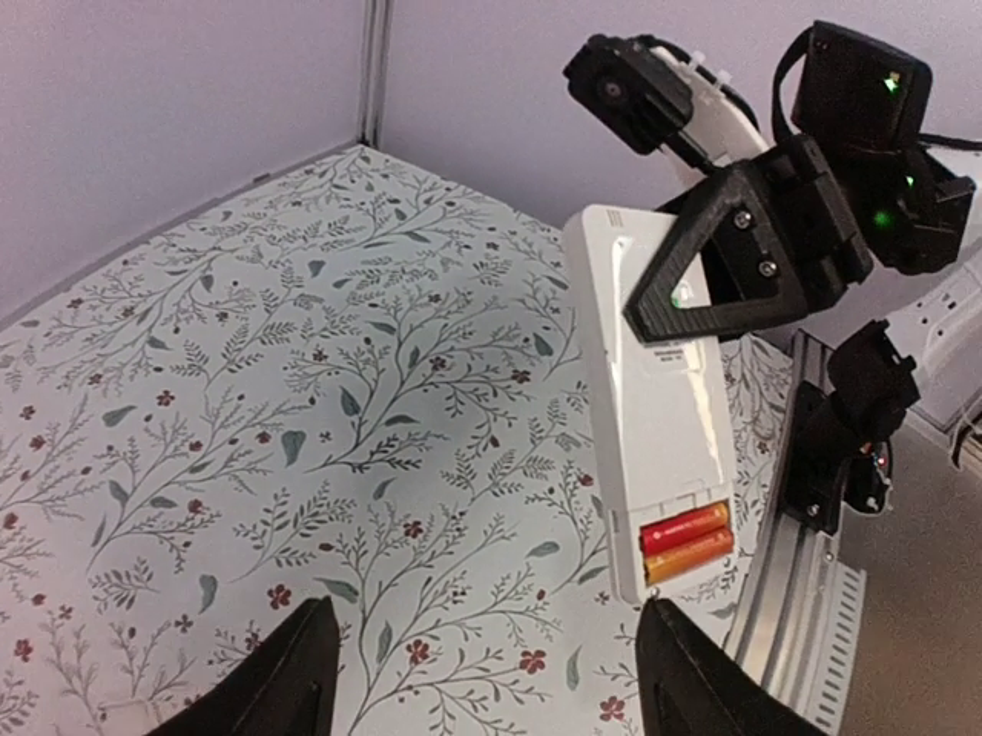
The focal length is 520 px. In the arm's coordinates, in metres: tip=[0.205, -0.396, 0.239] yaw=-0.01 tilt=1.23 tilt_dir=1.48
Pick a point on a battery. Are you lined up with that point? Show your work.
Battery: pixel (683, 558)
Spot straight below the gripper: (407, 727)
Offset right in the image ≈ 0.076 m
Offset up in the image ≈ 0.038 m
Image right, in the arm's axes = (cos(yaw), sin(yaw)) = (cos(-0.01), sin(-0.01)) = (1.000, -0.010)
Image up, in the arm's axes = (-sin(yaw), cos(yaw)) = (0.010, 1.000)
Move = offset right × image right + offset up × image up = 0.076 × (1.000, -0.010) + 0.038 × (0.010, 1.000) = (0.076, 0.037) m
Goal = tip + move = (0.205, -0.396) + (0.076, 0.037) = (0.281, -0.359) m
Length of the move = √(0.076² + 0.037²) = 0.085 m
Lined up (within 0.02 m)? 0.085 ≥ 0.02, so no
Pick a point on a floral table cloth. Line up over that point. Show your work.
Floral table cloth: pixel (318, 391)
Spot straight below the gripper: (407, 727)
Offset right in the image ≈ -0.096 m
Offset up in the image ≈ 0.252 m
Image right, in the arm's axes = (cos(yaw), sin(yaw)) = (cos(-0.01), sin(-0.01)) = (1.000, -0.010)
Image up, in the arm's axes = (-sin(yaw), cos(yaw)) = (0.010, 1.000)
Move = offset right × image right + offset up × image up = -0.096 × (1.000, -0.010) + 0.252 × (0.010, 1.000) = (-0.093, 0.253) m
Goal = tip + move = (0.205, -0.396) + (-0.093, 0.253) = (0.112, -0.143) m
Length of the move = √((-0.093)² + 0.253²) = 0.270 m
Lined up before the move (within 0.02 m)? 0.270 ≥ 0.02, so no
